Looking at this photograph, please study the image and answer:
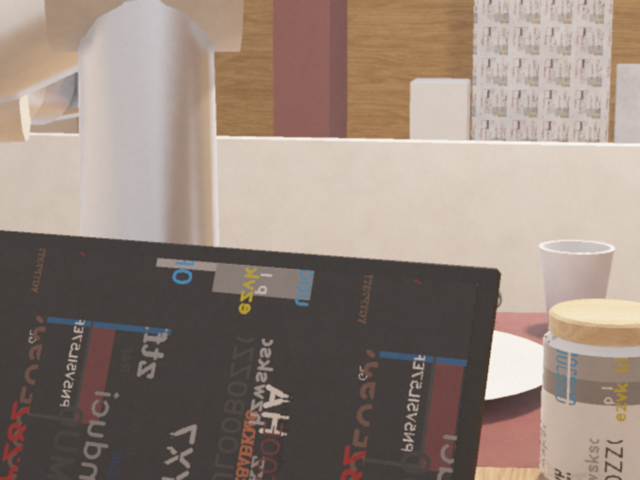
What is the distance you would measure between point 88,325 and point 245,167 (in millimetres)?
955

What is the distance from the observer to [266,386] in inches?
26.77

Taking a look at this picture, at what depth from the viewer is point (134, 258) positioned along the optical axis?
0.72 meters

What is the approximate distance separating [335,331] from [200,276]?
81 mm

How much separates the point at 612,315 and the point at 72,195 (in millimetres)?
971

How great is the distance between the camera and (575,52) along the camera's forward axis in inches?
136.79

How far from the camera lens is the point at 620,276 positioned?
1.61 metres

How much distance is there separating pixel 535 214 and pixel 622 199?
0.10 m

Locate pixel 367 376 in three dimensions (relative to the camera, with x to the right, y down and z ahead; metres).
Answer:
(0.023, 0.066, 0.663)

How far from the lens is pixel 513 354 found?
1186 millimetres

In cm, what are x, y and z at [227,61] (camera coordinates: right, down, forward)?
(-31.6, -61.0, 469.2)

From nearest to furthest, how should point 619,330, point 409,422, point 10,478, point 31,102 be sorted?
point 409,422 → point 10,478 → point 619,330 → point 31,102

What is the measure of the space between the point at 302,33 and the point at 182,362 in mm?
2926

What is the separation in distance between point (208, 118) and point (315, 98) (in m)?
2.76

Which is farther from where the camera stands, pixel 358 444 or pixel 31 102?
pixel 31 102

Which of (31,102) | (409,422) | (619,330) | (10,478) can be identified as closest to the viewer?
(409,422)

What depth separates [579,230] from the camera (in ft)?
5.29

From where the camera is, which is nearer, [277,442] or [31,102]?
[277,442]

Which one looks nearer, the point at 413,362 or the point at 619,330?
the point at 413,362

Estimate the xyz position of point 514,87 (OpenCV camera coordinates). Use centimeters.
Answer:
(49.8, -39.1, 351.6)

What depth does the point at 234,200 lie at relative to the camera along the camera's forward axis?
5.506 ft

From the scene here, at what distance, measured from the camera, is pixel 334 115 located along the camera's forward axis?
3668 mm

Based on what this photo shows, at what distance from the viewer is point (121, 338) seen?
71.5cm
